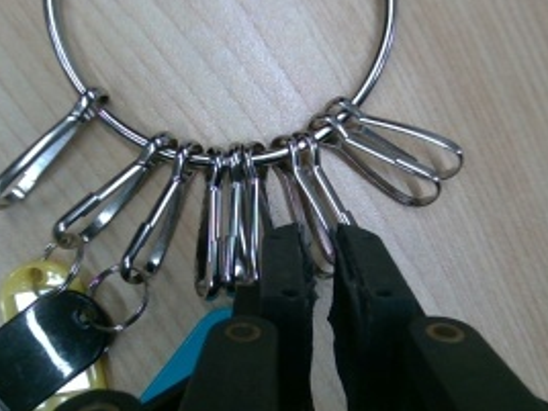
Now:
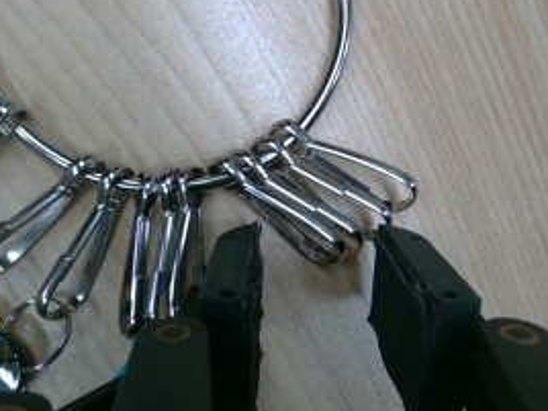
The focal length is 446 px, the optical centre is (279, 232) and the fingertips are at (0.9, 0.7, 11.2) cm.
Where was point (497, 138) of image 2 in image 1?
[535, 110]
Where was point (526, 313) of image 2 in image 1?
out of view
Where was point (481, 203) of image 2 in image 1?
[522, 172]
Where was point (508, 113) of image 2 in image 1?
[544, 87]
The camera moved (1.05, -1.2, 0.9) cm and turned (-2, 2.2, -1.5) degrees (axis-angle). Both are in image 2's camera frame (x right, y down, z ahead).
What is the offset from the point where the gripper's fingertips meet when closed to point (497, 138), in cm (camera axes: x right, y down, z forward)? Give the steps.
Match in image 1: (535, 110)
Lens distortion: small
With the camera's turn undone = (535, 110) rotated by (2, -2.2, 1.5) degrees = (518, 102)
Shift in y = 102 - 138 = -36 px
Pixels from centre = 102 - 232 = -130 px
Depth = (focal length * move down - pixels from centre * move ahead) / shift = (446 * (-1.2) - (-130) * 0.9) / (-36) = (-535.2 - (-117)) / (-36) = -418.2 / (-36) = 11.6 cm
Right of the camera = (x - centre x) * depth / focal length = (497 - 279) * 11.6 / 446 = 5.7 cm
Down from the camera = (y - centre y) * depth / focal length = (138 - 232) * 11.6 / 446 = -2.4 cm
From the fingertips = (right, down, depth) - fingertips = (5.7, -2.4, 11.6) - (0.9, 0.7, 11.2) = (4.8, -3.1, 0.4) cm
Would the fingertips close on that exact spot? no
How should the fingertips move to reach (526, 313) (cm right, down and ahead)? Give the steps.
Match in image 1: out of view, so can't triangulate
Estimated depth ~ 12.6 cm
Right of the camera = (x - centre x) * depth / focal length = (526 - 279) * 12.6 / 446 = 7.0 cm
Down from the camera = (y - centre y) * depth / focal length = (313 - 232) * 12.6 / 446 = 2.3 cm
From the fingertips = (right, down, depth) - fingertips = (7.0, 2.3, 12.6) - (0.9, 0.7, 11.2) = (6.1, 1.6, 1.4) cm
Would the fingertips close on that exact spot? no
